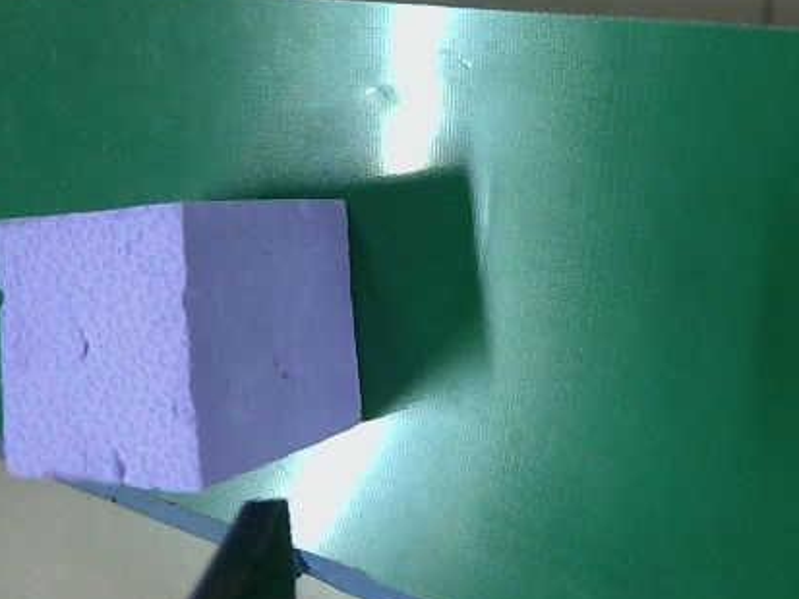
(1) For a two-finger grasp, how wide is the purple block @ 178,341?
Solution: I'd put it at 80 millimeters.
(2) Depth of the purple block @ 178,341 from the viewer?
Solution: I'd estimate 180 millimeters.
